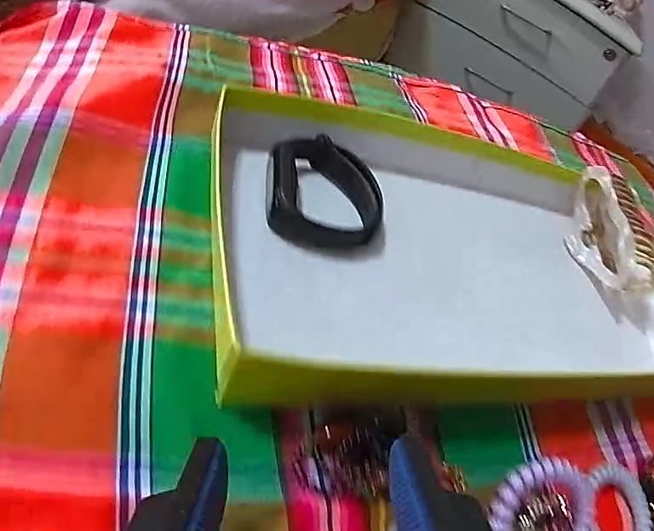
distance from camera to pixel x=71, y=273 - 0.18 m
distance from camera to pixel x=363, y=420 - 0.18 m
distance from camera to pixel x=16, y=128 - 0.21 m
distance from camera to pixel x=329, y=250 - 0.23 m
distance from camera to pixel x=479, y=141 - 0.29 m
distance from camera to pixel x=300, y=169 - 0.26 m
